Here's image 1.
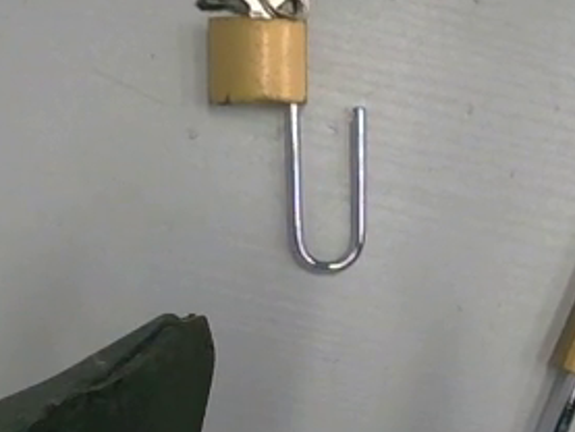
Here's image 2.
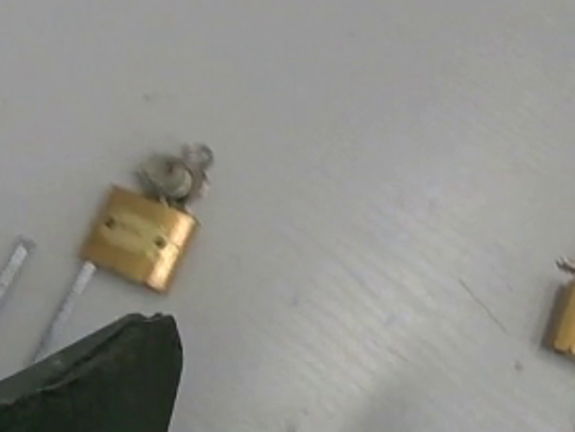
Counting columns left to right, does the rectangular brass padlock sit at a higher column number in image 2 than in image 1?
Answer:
No
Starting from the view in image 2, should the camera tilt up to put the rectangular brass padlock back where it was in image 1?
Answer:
No
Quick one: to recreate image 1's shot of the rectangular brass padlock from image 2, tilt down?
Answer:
Yes
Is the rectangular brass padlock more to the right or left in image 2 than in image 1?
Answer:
Left
